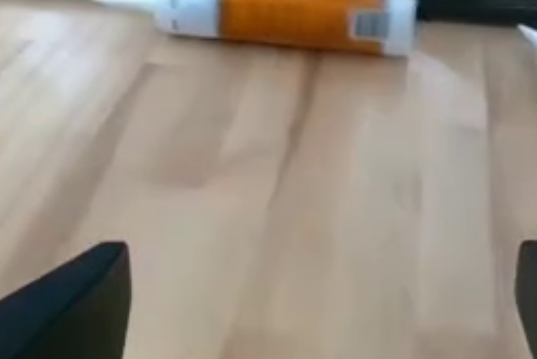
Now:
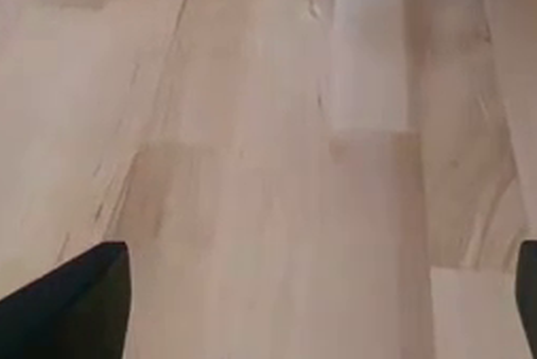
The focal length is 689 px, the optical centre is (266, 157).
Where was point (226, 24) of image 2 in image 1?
[316, 211]
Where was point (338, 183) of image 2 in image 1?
out of view
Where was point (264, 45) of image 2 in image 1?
[352, 235]
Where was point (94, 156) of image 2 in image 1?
[187, 340]
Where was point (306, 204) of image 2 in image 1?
out of view
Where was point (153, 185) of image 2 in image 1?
out of view
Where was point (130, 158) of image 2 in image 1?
[221, 345]
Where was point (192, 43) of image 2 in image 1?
[283, 229]
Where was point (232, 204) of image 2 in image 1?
out of view
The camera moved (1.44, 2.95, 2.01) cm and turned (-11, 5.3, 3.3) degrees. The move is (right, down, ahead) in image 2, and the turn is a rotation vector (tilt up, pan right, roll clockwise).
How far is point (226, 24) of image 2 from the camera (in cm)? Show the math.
In image 1: (316, 211)
Lens distortion: small
Corrected for the turn = (316, 211) rotated by (11, -5.3, -3.3) degrees = (251, 77)
Shift in y = 77 - 24 = 53 px
Pixels from centre = 77 - 157 = -80 px
Depth = (focal length * move down - pixels from centre * move ahead) / shift = (689 * 2.95 - (-80) * 2.01) / 53 = (2032.55 - (-160.8)) / 53 = 2193.35 / 53 = 41.4 cm
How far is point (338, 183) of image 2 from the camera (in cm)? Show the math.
In image 1: out of view, so can't triangulate
Depth ≈ 33.1 cm
